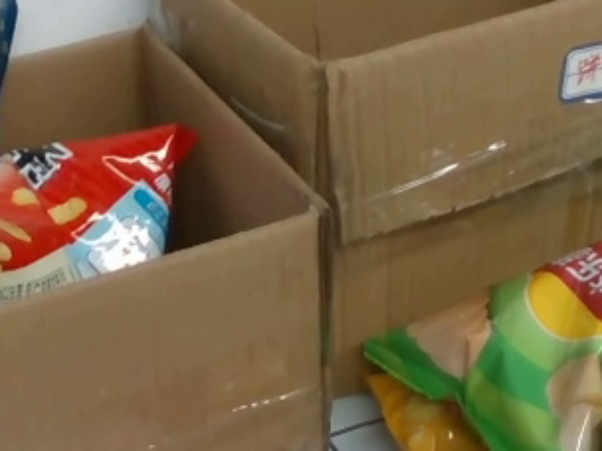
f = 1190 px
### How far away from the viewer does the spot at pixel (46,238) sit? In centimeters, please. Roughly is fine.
50 cm

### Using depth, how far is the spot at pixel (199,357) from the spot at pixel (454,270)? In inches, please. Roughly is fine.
6 in

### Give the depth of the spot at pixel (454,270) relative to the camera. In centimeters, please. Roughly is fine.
57 cm

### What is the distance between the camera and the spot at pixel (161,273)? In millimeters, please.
431 mm

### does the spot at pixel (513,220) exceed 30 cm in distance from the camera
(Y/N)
Y

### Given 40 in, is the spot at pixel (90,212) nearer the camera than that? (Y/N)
Y

